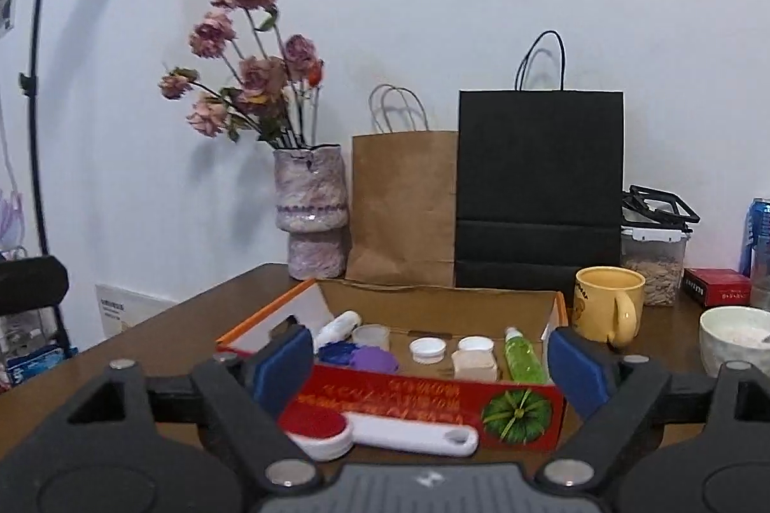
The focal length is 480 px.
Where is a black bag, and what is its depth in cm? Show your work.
Location: (539, 184)
Endpoints: (457, 164), (622, 168)
Span in pixels = √((622 − 457)² + (168 − 164)²) = 165 px
Real span ≈ 25.2 cm
Depth = focal length × real span / span in pixels = 480 × 25.2 / 165 = 73.3 cm
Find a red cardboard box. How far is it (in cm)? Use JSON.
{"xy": [431, 400], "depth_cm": 37.8}
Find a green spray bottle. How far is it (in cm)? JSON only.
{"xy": [524, 362], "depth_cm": 48.2}
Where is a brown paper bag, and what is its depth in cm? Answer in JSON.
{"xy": [403, 209], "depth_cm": 81.0}
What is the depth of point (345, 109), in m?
0.879
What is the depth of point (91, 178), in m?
1.159
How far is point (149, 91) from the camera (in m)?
1.028
